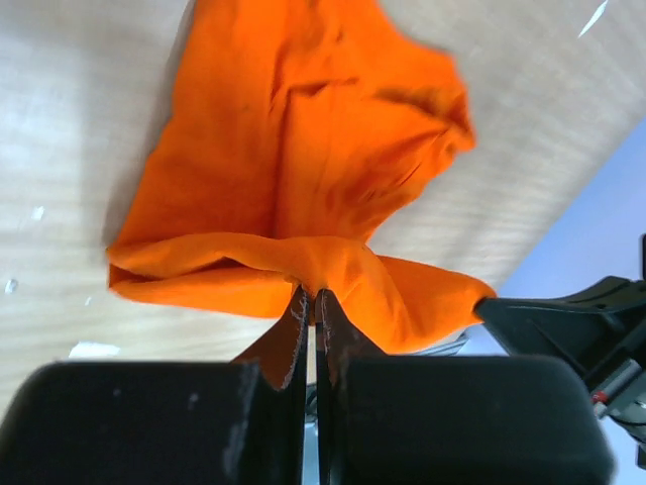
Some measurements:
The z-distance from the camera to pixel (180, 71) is 201 millimetres.
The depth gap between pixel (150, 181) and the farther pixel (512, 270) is 462 millimetres.
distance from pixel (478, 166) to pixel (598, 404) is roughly 246 millimetres
